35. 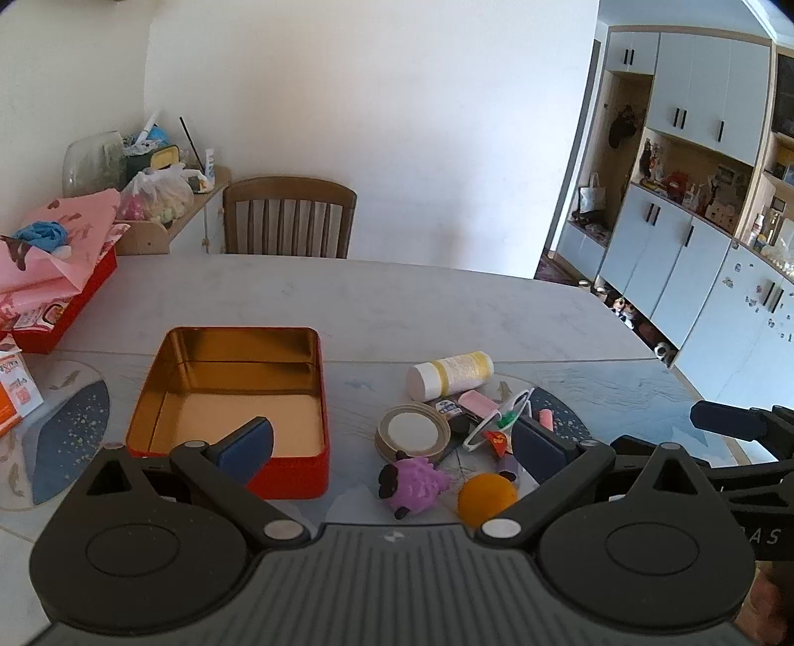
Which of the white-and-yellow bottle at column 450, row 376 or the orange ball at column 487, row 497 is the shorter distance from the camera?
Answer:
The orange ball
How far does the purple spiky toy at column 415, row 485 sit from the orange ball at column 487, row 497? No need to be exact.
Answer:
About 0.06 m
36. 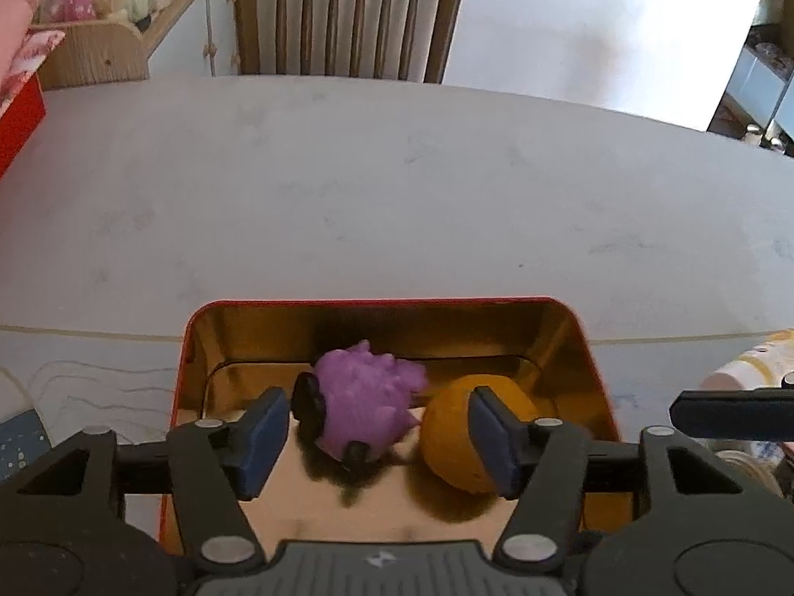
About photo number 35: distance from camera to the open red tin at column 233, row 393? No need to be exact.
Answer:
About 0.40 m
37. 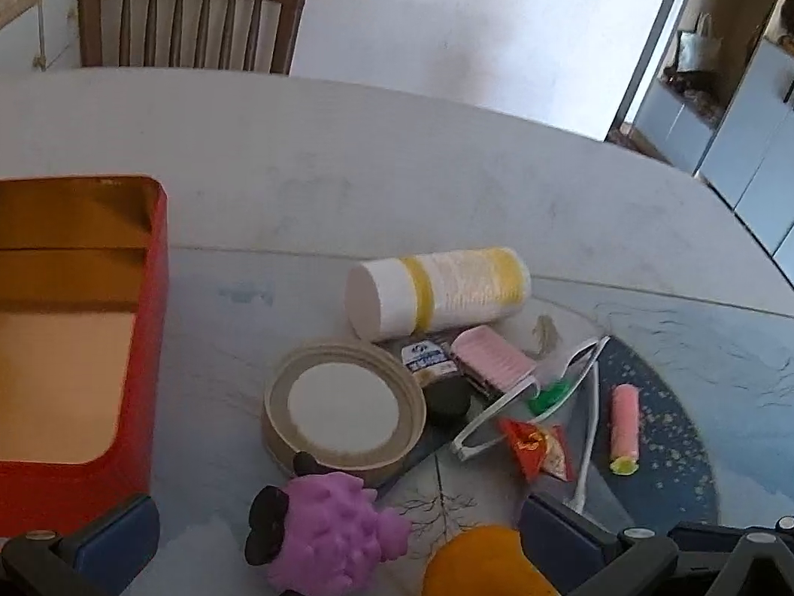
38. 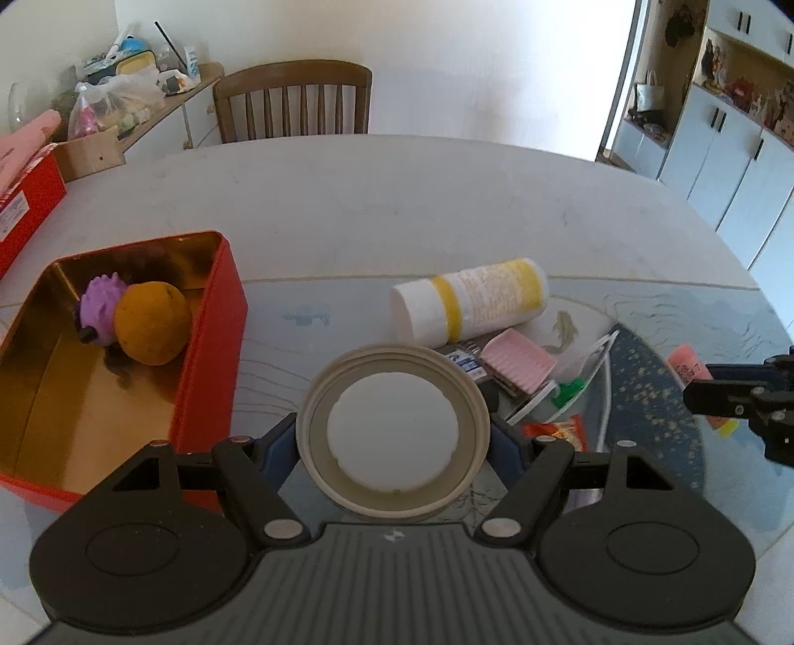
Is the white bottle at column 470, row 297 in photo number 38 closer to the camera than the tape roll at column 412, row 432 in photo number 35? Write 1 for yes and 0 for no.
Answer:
1
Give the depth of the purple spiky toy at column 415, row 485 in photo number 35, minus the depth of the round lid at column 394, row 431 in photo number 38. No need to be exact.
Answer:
0.16 m
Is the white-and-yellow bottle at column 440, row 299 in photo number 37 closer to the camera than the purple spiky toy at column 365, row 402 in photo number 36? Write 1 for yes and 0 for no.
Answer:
0
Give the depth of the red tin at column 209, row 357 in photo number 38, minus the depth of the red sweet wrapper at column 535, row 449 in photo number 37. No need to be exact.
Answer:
-0.08 m
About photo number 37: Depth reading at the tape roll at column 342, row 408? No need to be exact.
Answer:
About 0.26 m
